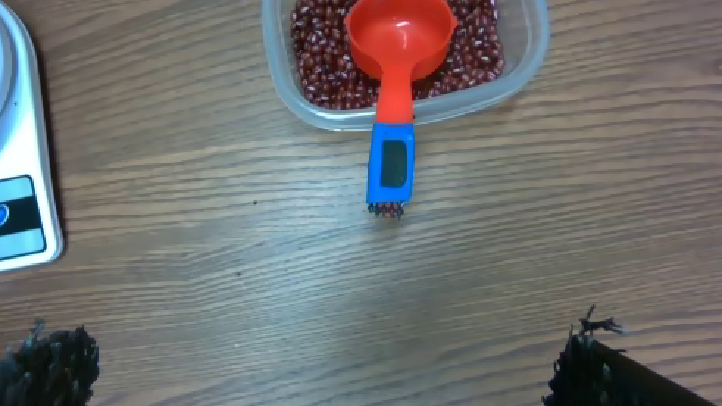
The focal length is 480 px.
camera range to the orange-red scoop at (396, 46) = 12.3 inches
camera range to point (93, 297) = 13.0 inches
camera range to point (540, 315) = 13.0 inches
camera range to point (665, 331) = 12.9 inches
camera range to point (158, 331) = 13.0 inches
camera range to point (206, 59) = 13.5 inches
